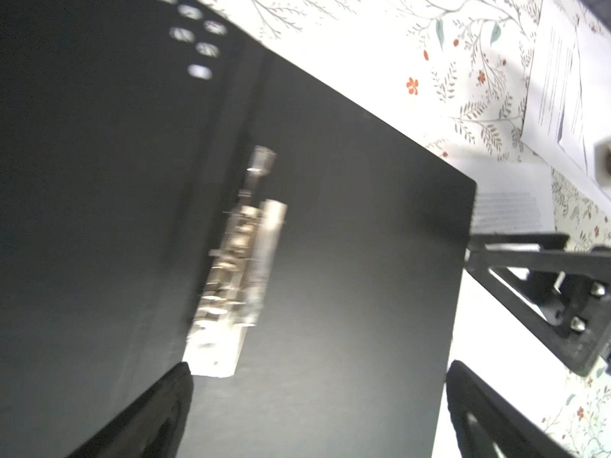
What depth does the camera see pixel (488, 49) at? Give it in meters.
~0.280 m
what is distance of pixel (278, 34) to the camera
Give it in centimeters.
~18.4 cm
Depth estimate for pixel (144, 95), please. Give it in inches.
~5.9 in
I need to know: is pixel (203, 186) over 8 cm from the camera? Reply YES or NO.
YES
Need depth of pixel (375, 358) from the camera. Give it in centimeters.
~20.8 cm
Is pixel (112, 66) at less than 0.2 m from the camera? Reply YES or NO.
YES
